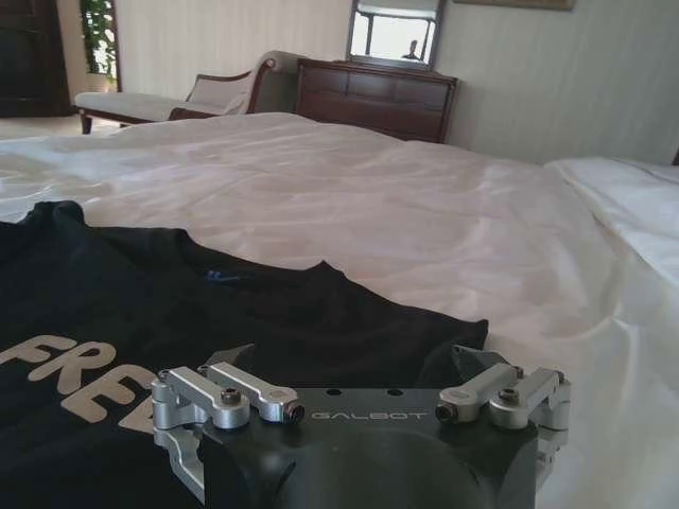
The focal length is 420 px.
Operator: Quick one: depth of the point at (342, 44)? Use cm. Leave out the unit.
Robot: 319.3
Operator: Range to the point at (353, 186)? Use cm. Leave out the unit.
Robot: 77.5
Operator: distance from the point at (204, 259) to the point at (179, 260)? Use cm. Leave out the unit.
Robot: 2.4
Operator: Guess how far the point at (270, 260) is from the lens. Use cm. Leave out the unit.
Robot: 46.1
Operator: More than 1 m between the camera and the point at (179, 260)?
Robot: No
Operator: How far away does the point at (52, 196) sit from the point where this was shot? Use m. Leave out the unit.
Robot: 0.545
